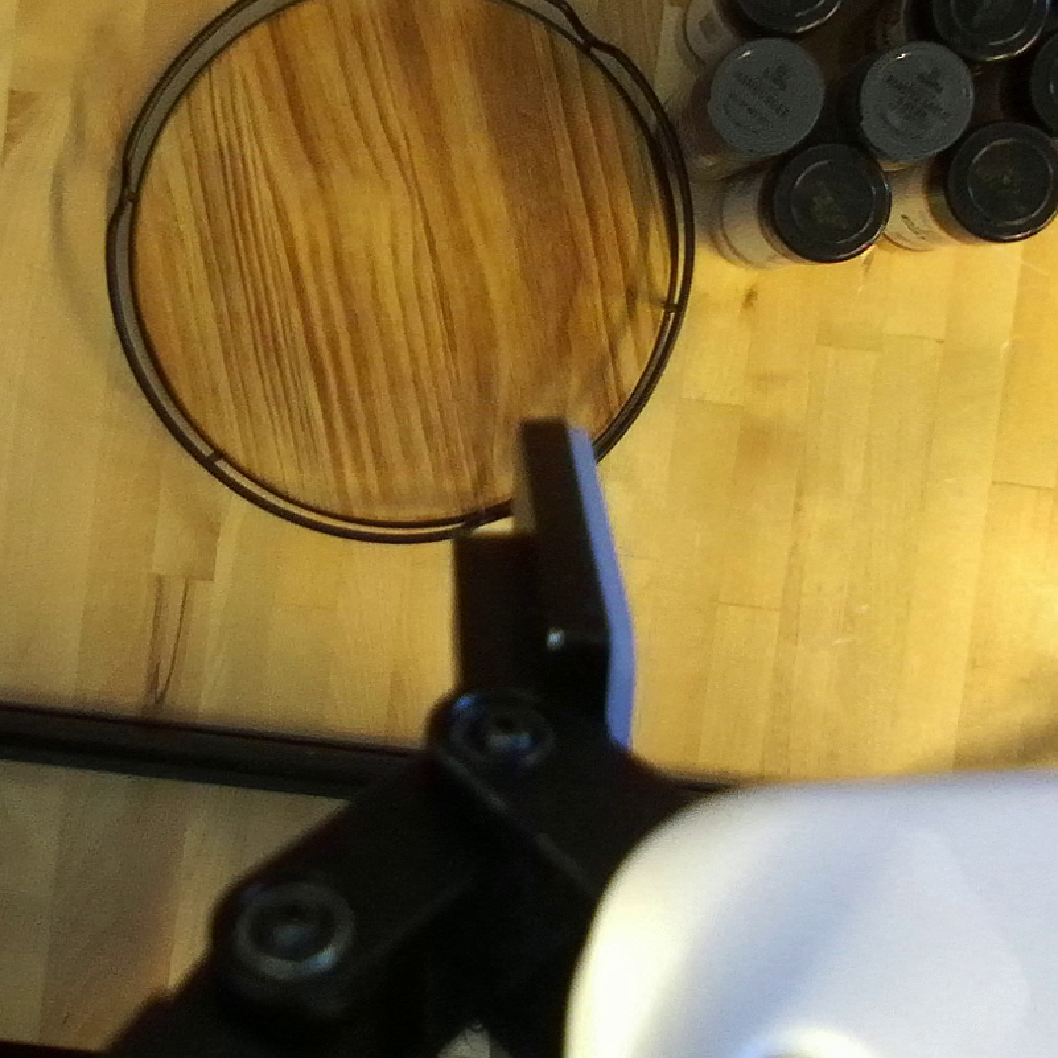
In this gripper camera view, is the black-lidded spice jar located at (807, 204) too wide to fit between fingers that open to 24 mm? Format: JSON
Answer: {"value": true}
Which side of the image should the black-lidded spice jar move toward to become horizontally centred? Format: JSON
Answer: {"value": "left"}
